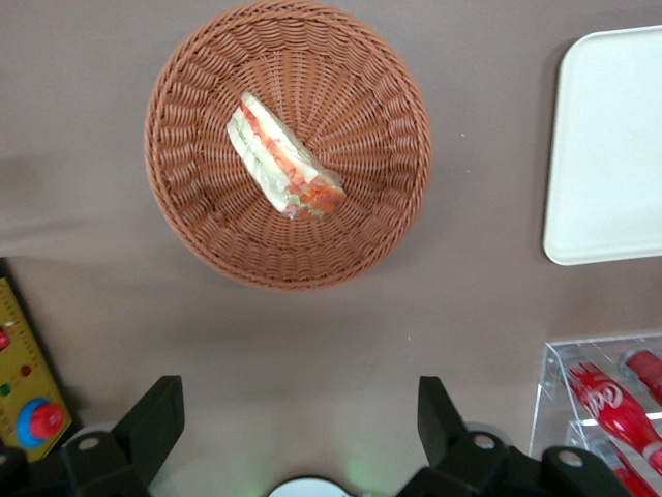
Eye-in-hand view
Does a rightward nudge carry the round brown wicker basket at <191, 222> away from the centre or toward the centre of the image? toward the centre
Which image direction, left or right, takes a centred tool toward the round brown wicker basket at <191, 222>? left
